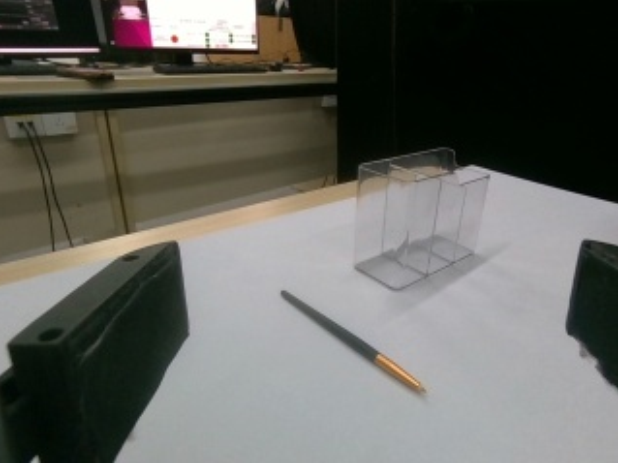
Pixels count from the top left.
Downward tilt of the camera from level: 25°
